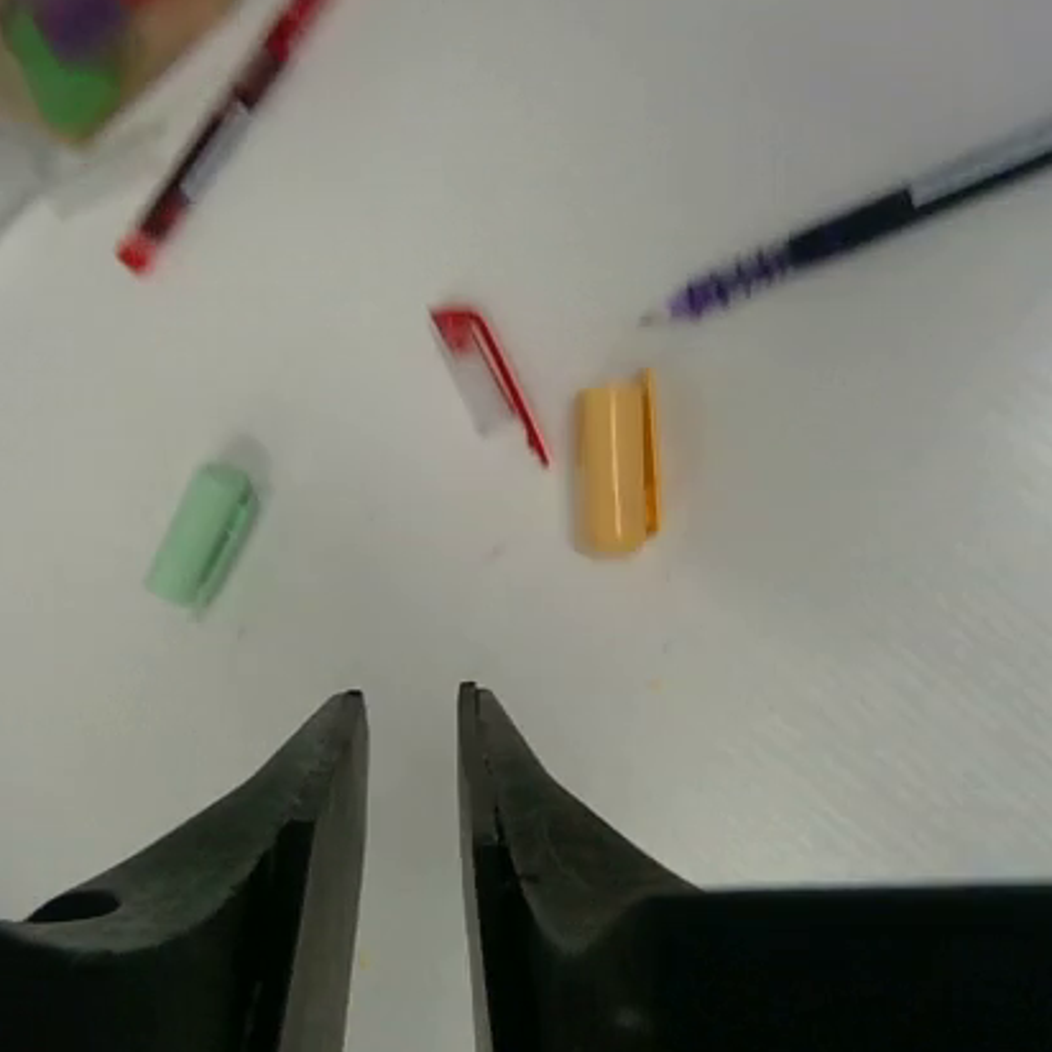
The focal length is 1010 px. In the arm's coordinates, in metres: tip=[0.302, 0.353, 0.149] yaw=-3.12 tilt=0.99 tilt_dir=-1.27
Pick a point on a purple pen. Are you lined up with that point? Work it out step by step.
Purple pen: pixel (940, 192)
Where the gripper would land, going straight down: (605, 678)
Gap right in the image ≈ 0.080 m
Gap up in the image ≈ 0.106 m
Image right, in the arm's axes = (cos(yaw), sin(yaw)) = (cos(-3.12), sin(-3.12)) = (-1.000, -0.022)
Image up, in the arm's axes = (-sin(yaw), cos(yaw)) = (0.022, -1.000)
Move = gap right × image right + gap up × image up = 0.080 × (-1.000, -0.022) + 0.106 × (0.022, -1.000) = (-0.078, -0.108) m
New position = tip + move = (0.302, 0.353) + (-0.078, -0.108) = (0.224, 0.245) m
Length of the move = √((-0.078)² + (-0.108)²) = 0.133 m
Lined up (within 0.02 m)? 0.133 ≥ 0.02, so no
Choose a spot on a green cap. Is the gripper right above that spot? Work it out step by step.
Green cap: pixel (208, 529)
Where the gripper would land, going straight down: (605, 678)
Gap right in the image ≈ -0.106 m
Gap up in the image ≈ 0.041 m
Image right, in the arm's axes = (cos(yaw), sin(yaw)) = (cos(-3.12), sin(-3.12)) = (-1.000, -0.022)
Image up, in the arm's axes = (-sin(yaw), cos(yaw)) = (0.022, -1.000)
Move = gap right × image right + gap up × image up = -0.106 × (-1.000, -0.022) + 0.041 × (0.022, -1.000) = (0.107, -0.039) m
New position = tip + move = (0.302, 0.353) + (0.107, -0.039) = (0.409, 0.314) m
Length of the move = √(0.107² + (-0.039)²) = 0.114 m
Lined up (within 0.02 m)? 0.114 ≥ 0.02, so no
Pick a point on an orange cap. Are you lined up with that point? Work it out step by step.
Orange cap: pixel (614, 468)
Where the gripper would land, going straight down: (605, 678)
Gap right in the image ≈ 0.008 m
Gap up in the image ≈ 0.050 m
Image right, in the arm's axes = (cos(yaw), sin(yaw)) = (cos(-3.12), sin(-3.12)) = (-1.000, -0.022)
Image up, in the arm's axes = (-sin(yaw), cos(yaw)) = (0.022, -1.000)
Move = gap right × image right + gap up × image up = 0.008 × (-1.000, -0.022) + 0.050 × (0.022, -1.000) = (-0.007, -0.050) m
New position = tip + move = (0.302, 0.353) + (-0.007, -0.050) = (0.295, 0.303) m
Length of the move = √((-0.007)² + (-0.050)²) = 0.050 m
Lined up (within 0.02 m)? 0.050 ≥ 0.02, so no
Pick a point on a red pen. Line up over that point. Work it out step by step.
Red pen: pixel (236, 113)
Where the gripper would land, going straight down: (605, 678)
Gap right in the image ≈ -0.100 m
Gap up in the image ≈ 0.161 m
Image right, in the arm's axes = (cos(yaw), sin(yaw)) = (cos(-3.12), sin(-3.12)) = (-1.000, -0.022)
Image up, in the arm's axes = (-sin(yaw), cos(yaw)) = (0.022, -1.000)
Move = gap right × image right + gap up × image up = -0.100 × (-1.000, -0.022) + 0.161 × (0.022, -1.000) = (0.104, -0.159) m
New position = tip + move = (0.302, 0.353) + (0.104, -0.159) = (0.406, 0.194) m
Length of the move = √(0.104² + (-0.159)²) = 0.190 m
Lined up to begin with (within 0.02 m)? 0.190 ≥ 0.02, so no
